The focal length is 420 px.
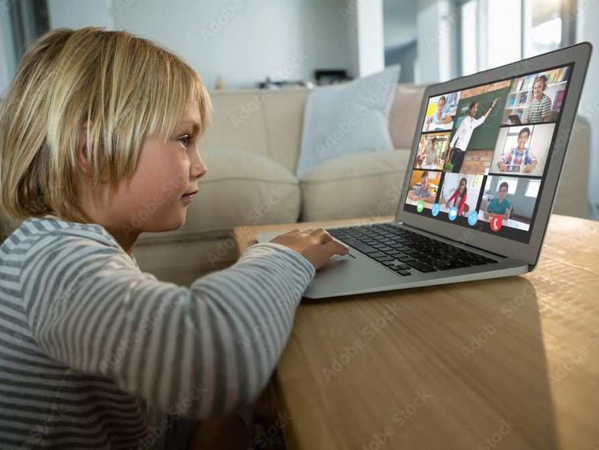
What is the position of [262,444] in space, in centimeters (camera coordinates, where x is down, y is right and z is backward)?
(41, -7, -80)

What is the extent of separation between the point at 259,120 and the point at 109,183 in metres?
1.63

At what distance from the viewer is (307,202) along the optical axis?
148cm

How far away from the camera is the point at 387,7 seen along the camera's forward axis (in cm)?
660

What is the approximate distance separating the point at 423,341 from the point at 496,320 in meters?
0.08

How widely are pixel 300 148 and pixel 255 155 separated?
57 centimetres

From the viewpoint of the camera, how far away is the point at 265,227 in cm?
105

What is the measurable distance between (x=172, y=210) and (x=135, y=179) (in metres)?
0.08

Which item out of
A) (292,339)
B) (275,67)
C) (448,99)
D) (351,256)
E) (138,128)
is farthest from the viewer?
(275,67)

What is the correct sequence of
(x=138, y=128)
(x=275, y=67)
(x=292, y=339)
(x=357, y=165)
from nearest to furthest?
(x=292, y=339)
(x=138, y=128)
(x=357, y=165)
(x=275, y=67)

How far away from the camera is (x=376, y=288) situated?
462 millimetres

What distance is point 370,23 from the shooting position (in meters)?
5.48

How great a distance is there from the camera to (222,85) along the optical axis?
580 centimetres

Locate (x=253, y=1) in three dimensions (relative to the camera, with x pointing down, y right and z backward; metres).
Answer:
(-3.10, -0.64, -5.90)

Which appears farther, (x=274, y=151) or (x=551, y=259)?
(x=274, y=151)

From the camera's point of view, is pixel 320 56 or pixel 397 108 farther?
pixel 320 56

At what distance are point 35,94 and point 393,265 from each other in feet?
1.54

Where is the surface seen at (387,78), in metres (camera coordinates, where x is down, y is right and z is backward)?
(-0.64, 0.39, -1.86)

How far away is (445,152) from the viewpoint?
29.4 inches

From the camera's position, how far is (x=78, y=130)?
1.61 ft

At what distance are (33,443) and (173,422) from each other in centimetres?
27

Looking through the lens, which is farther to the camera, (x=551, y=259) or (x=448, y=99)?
(x=448, y=99)

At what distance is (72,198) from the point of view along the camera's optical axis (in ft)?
1.72
